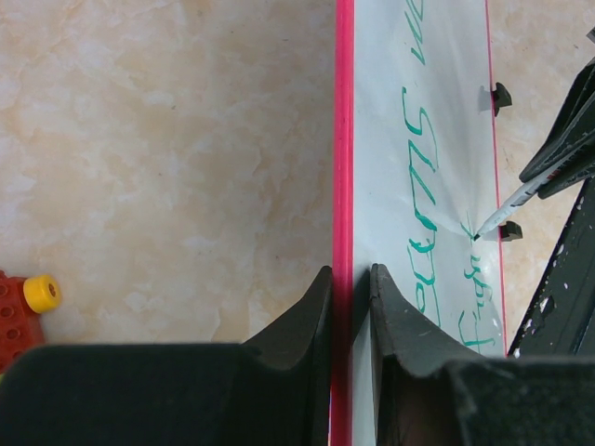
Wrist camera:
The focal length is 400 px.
Would turning the camera right swing it toward or away from the red toy brick at x=3, y=320? away from
If one arm comes in from the left edge of the photo and another from the right, which arm is nearer to the red toy brick at x=3, y=320, right or left? left
